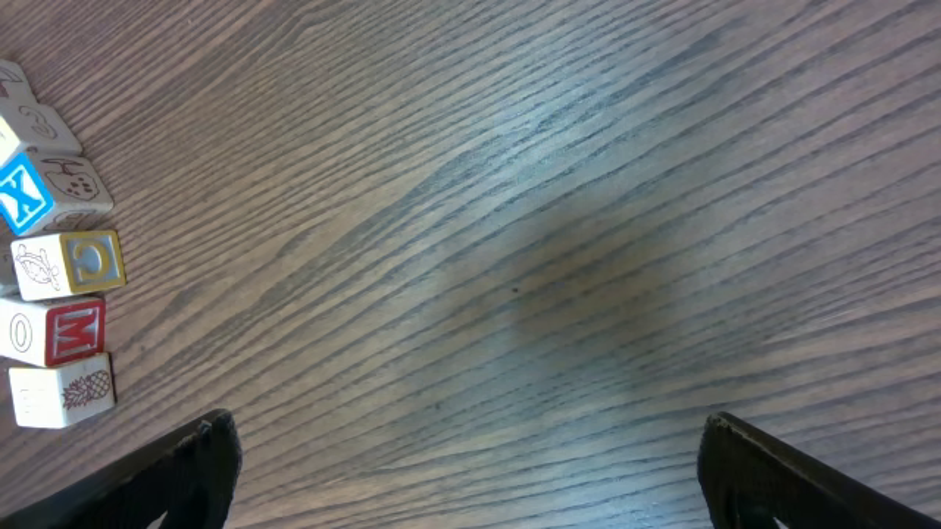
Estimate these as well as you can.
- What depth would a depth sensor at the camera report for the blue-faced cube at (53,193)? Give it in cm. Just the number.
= 22.0
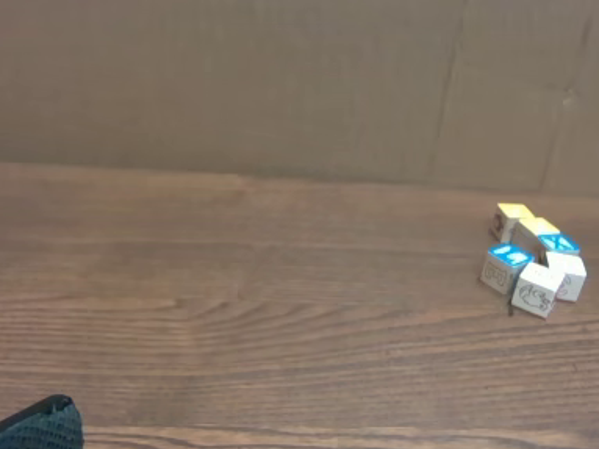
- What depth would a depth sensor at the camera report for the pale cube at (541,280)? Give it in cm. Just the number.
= 40.4
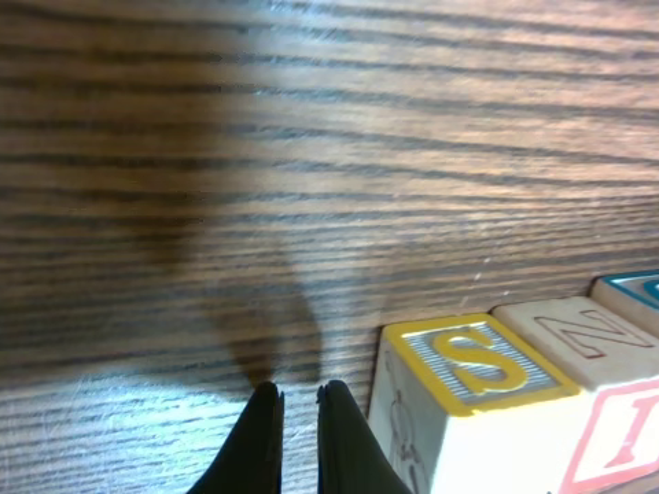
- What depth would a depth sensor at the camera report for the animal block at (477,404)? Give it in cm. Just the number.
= 7.9
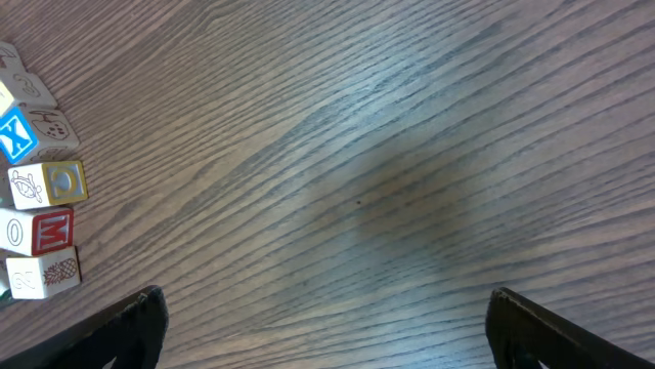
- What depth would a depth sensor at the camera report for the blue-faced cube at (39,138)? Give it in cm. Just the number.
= 21.9
